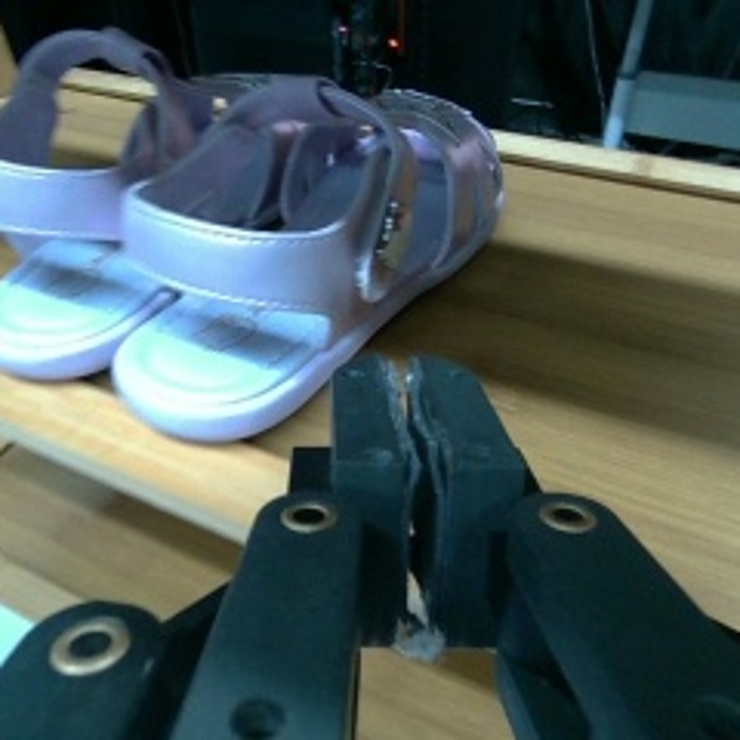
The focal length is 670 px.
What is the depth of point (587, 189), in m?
0.27
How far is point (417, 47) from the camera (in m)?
1.96
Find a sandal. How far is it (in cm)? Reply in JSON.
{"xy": [386, 186], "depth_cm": 16.2}
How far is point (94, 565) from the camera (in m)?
0.36
